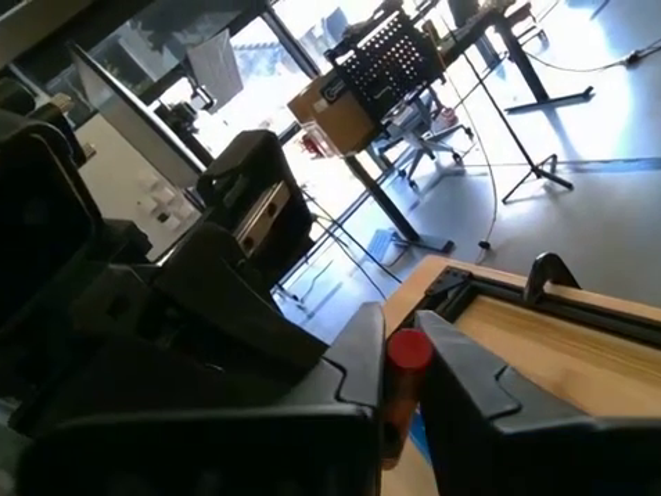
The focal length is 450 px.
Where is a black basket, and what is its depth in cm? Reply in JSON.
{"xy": [391, 67], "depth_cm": 205.2}
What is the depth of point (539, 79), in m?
3.154
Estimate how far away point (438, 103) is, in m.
3.339
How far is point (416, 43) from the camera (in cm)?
203.2
